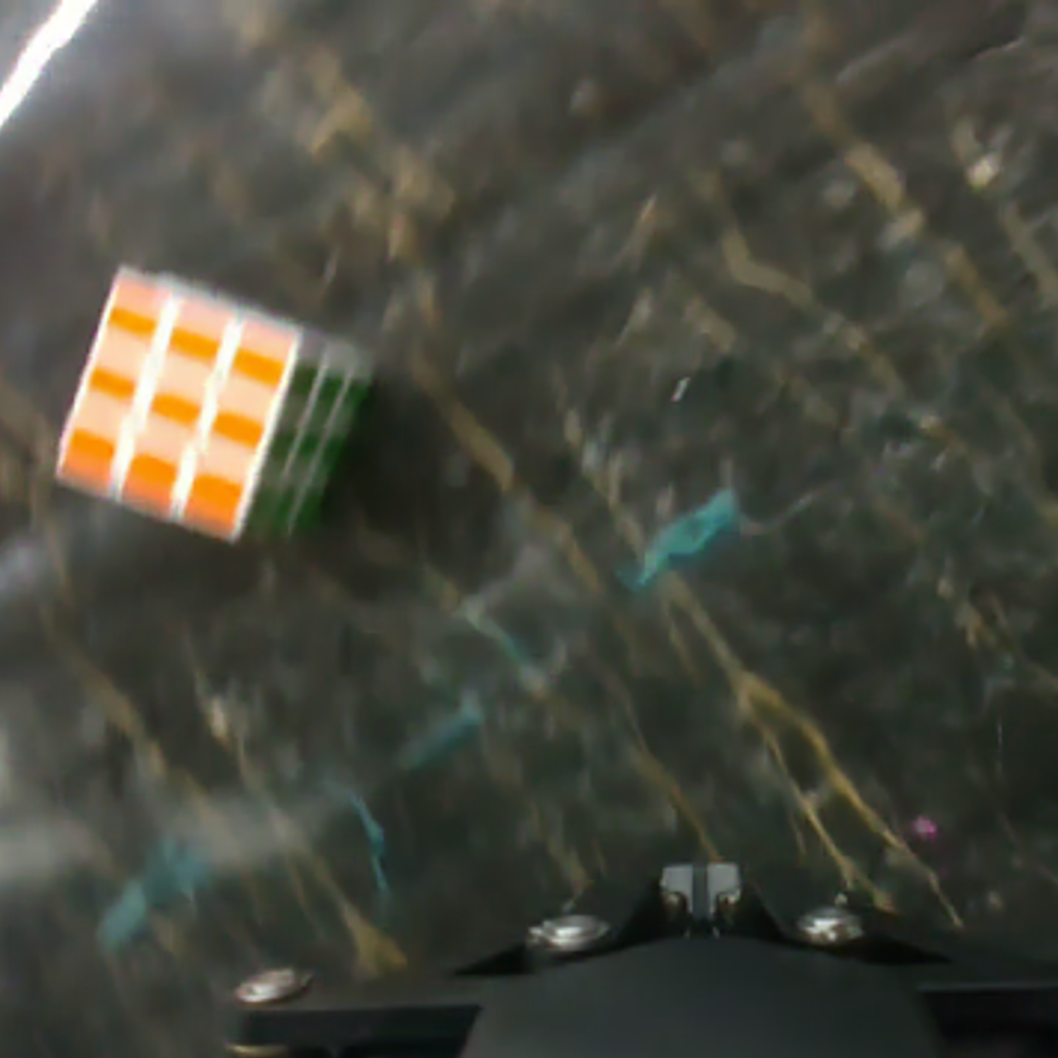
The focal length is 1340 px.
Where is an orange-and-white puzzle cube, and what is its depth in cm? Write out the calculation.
Pixel: (218, 399)
Endpoints: (172, 522), (249, 310)
Size in the image = sqrt((249 - 172)^2 + (522 - 310)^2) = 226 px
Actual size ≈ 6.1 cm
Depth = focal length * actual size / size in the image = 1340 * 6.1 / 226 = 36.2 cm
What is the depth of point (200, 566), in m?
0.420
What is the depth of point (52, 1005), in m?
0.434
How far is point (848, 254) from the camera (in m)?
0.396
